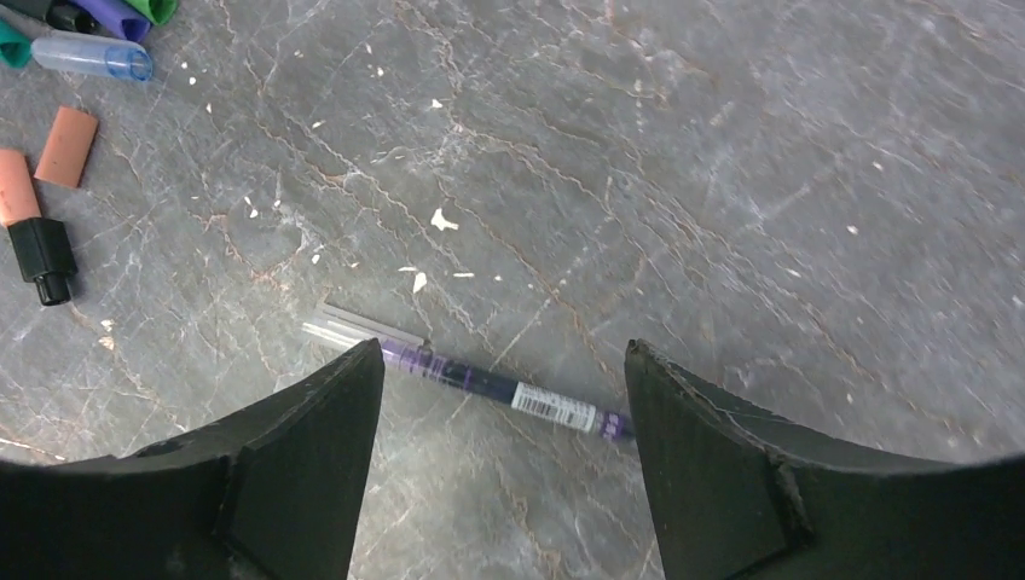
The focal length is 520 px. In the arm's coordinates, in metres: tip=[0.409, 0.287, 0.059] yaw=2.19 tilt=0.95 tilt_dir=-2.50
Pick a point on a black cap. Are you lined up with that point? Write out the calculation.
Black cap: pixel (40, 242)
Spot straight below the gripper: (508, 343)
Gap right in the image: about -0.181 m
Gap up in the image: about 0.038 m
Image right, in the arm's axes = (cos(yaw), sin(yaw)) = (cos(2.19), sin(2.19)) = (-0.580, 0.814)
Image up, in the arm's axes = (-sin(yaw), cos(yaw)) = (-0.814, -0.580)
Move = gap right * image right + gap up * image up = -0.181 * (-0.580, 0.814) + 0.038 * (-0.814, -0.580) = (0.074, -0.169) m
Goal = tip + move = (0.409, 0.287) + (0.074, -0.169) = (0.483, 0.118) m
Length of the move = sqrt(0.074^2 + (-0.169)^2) = 0.184 m
Lined up (within 0.02 m)? 0.184 >= 0.02, so no
